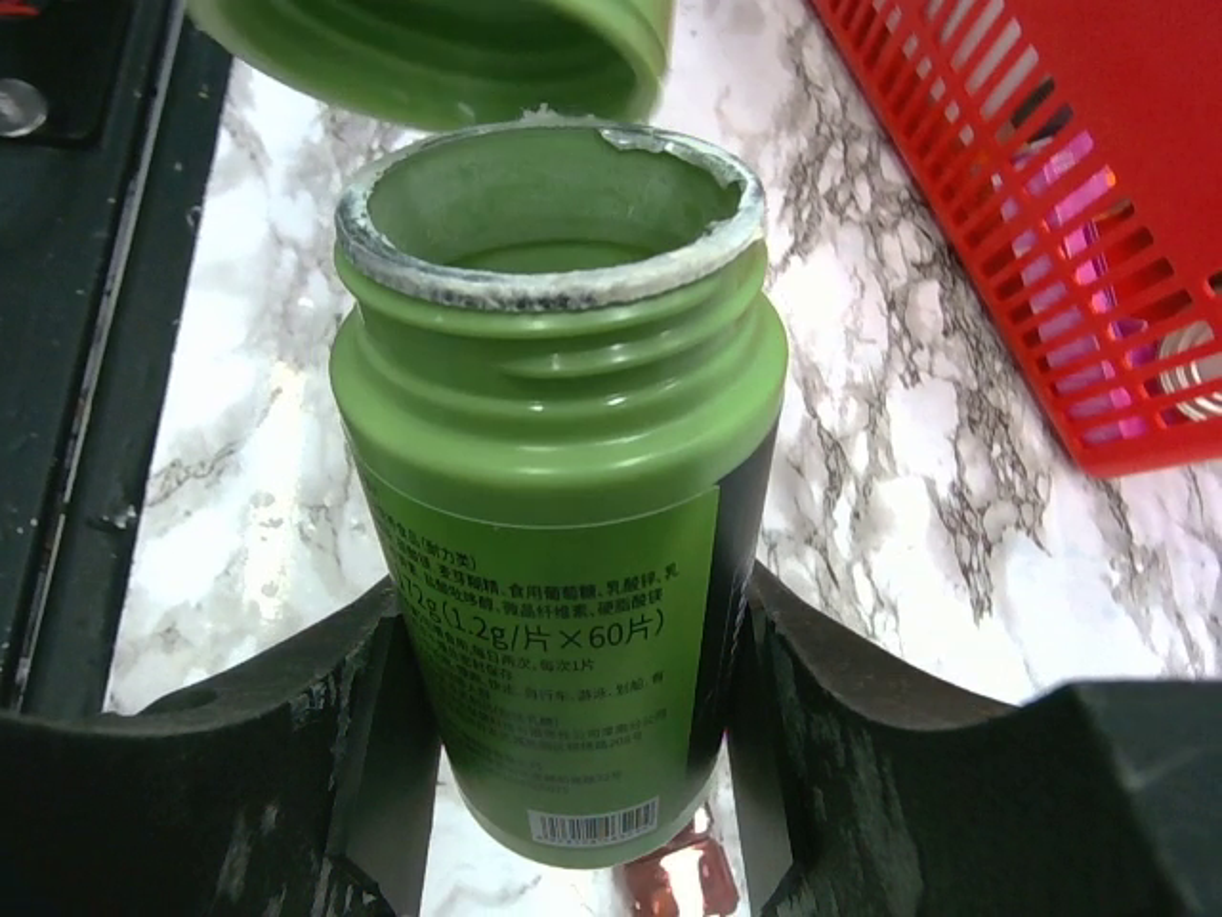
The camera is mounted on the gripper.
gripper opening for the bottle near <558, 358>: 42 millimeters
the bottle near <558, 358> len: 104 millimeters
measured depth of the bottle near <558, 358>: 61 millimeters
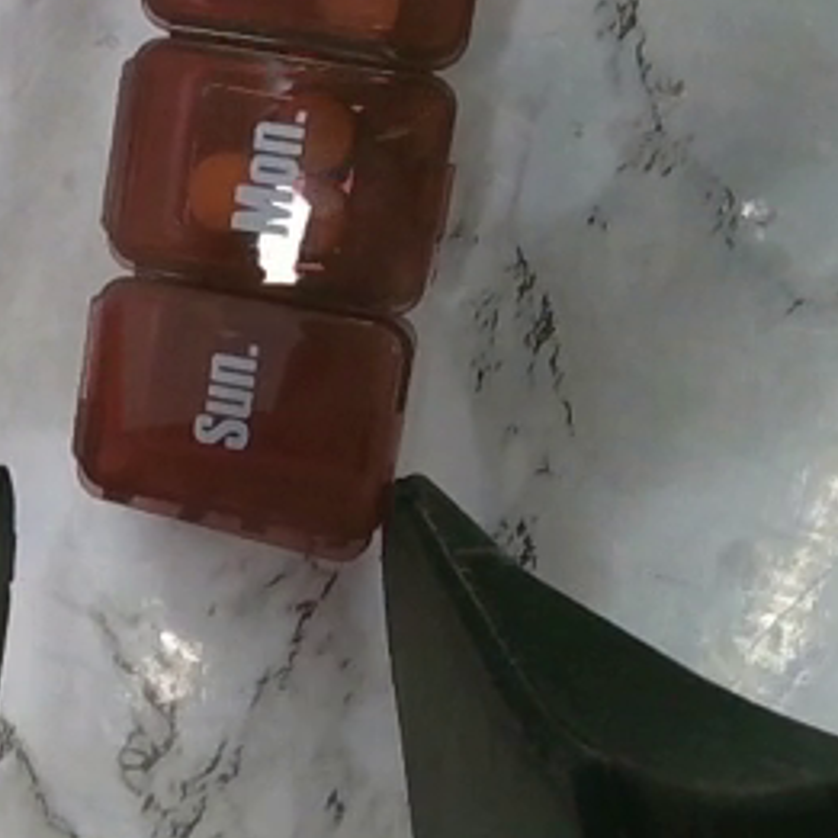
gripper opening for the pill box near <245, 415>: 36 millimeters
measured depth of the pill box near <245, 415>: 141 millimeters
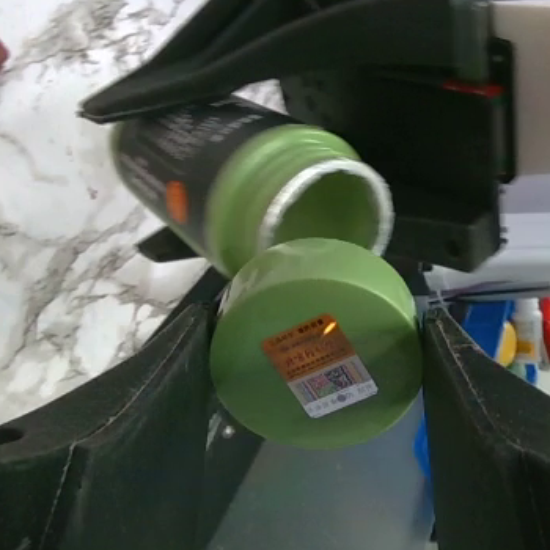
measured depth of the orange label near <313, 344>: 137 millimeters
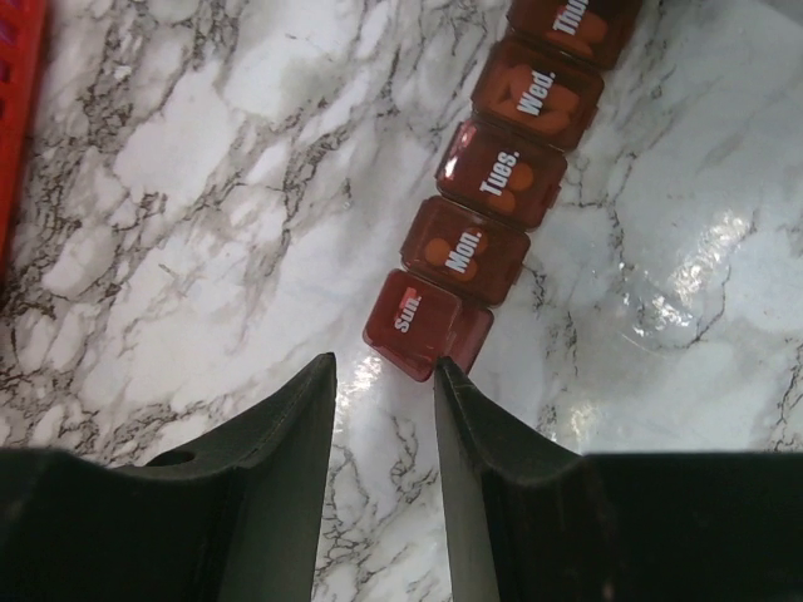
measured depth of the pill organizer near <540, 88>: 168 millimeters
